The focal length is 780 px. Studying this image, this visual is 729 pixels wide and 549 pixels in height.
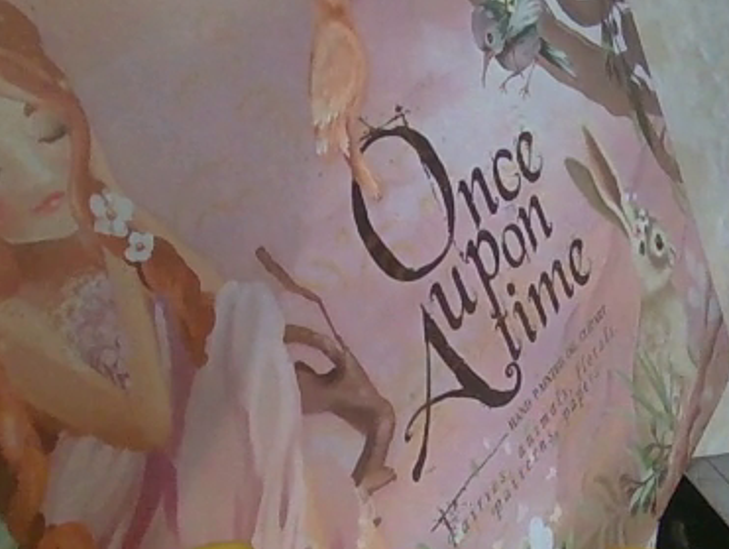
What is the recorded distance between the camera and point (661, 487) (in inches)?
7.36

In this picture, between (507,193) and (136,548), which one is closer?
(136,548)

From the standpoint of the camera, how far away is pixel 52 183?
0.301 ft

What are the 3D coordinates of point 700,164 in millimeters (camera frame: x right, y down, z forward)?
(195, -64, 438)

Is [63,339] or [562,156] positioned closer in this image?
[63,339]

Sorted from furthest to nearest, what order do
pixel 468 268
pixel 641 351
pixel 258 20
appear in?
pixel 641 351
pixel 468 268
pixel 258 20

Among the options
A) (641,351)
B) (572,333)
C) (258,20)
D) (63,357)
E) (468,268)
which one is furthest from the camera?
(641,351)

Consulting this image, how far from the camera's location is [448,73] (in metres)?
0.146

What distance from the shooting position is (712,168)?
17.80 inches

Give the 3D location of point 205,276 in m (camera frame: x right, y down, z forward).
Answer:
(-0.021, 0.000, 0.105)

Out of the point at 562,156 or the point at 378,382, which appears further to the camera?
the point at 562,156

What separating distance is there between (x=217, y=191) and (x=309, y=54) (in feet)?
0.096

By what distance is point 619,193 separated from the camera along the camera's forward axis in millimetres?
186

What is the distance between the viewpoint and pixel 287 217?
4.55 inches

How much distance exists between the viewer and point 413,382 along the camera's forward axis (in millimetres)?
131

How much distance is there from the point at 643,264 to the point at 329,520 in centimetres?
11.6

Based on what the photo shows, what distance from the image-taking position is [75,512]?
0.291ft

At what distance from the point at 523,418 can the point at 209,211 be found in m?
0.078

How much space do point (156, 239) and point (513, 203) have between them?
0.261 feet

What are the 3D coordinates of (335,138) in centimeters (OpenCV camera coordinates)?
(-0.4, -2.1, 12.4)

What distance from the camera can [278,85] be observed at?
117mm

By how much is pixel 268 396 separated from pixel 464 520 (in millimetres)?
49

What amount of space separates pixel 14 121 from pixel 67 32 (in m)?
0.013
